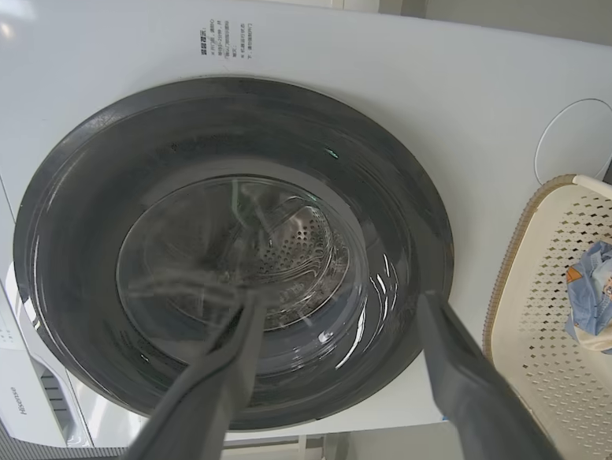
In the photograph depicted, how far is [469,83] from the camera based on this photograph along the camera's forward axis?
378 mm

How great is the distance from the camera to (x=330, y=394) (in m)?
0.522

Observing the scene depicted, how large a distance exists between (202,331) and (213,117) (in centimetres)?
29.8

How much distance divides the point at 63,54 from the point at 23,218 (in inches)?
5.90

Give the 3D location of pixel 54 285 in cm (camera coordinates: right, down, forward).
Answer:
(-25.1, 5.6, 39.9)

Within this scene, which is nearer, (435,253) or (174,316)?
(435,253)

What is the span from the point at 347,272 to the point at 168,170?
249mm

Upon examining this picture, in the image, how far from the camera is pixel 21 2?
317mm

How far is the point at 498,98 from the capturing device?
0.388 metres

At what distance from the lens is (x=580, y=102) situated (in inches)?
15.70

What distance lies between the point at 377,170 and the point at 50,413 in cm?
54.9

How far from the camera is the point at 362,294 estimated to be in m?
0.486

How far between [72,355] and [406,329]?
38.4 cm

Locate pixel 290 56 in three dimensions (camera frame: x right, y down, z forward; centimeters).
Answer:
(-1.4, -15.3, 35.0)

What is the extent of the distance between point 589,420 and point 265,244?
426 millimetres

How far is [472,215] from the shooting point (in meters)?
0.448

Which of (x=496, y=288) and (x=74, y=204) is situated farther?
(x=496, y=288)

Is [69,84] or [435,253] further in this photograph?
[435,253]

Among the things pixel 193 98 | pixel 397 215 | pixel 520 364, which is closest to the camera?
pixel 193 98

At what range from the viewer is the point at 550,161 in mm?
428

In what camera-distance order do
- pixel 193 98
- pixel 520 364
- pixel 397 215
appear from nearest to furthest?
pixel 193 98 → pixel 397 215 → pixel 520 364

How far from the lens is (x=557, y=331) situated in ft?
1.620

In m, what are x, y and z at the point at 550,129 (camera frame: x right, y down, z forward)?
(0.265, -0.109, 0.410)
